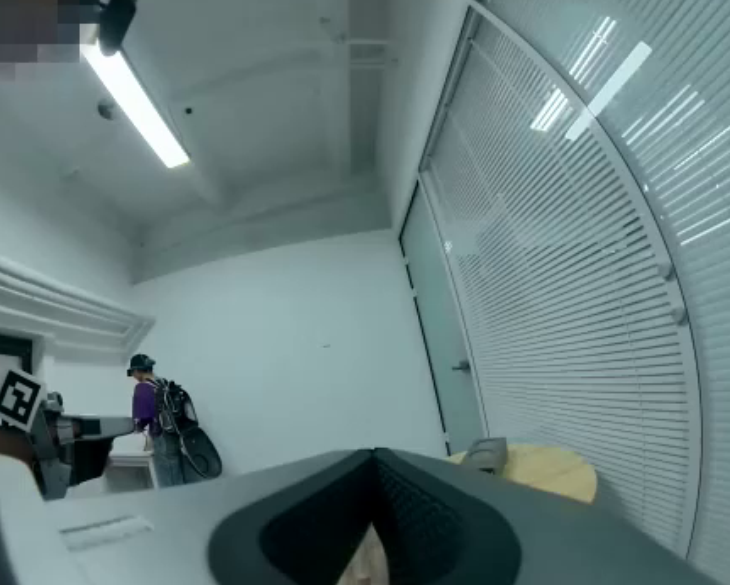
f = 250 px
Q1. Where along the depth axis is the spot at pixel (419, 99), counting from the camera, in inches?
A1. 55 in or so.

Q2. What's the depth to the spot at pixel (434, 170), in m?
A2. Estimated at 1.52 m.

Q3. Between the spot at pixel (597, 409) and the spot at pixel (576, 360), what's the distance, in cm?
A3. That's roughly 17 cm.

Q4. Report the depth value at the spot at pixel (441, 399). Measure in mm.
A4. Roughly 2084 mm from the viewpoint.

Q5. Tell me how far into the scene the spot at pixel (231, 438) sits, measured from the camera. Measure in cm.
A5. I'd say 208 cm.

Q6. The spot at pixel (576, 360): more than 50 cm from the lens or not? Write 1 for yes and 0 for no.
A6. 1

